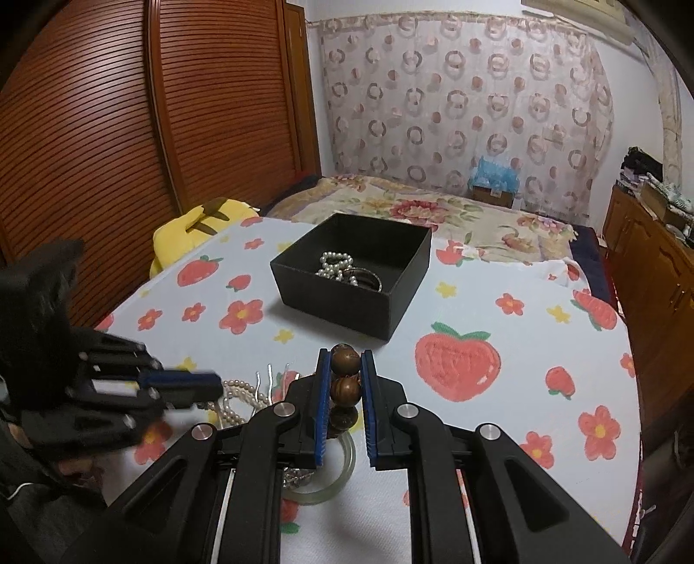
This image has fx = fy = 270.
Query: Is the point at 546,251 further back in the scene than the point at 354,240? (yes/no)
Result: yes
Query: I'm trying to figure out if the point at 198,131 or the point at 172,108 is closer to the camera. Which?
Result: the point at 172,108
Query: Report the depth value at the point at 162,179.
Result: 73.4 cm
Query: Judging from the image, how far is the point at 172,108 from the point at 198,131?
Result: 15.7 cm
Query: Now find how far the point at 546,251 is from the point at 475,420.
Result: 99.7 cm
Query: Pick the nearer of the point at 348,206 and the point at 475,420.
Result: the point at 475,420
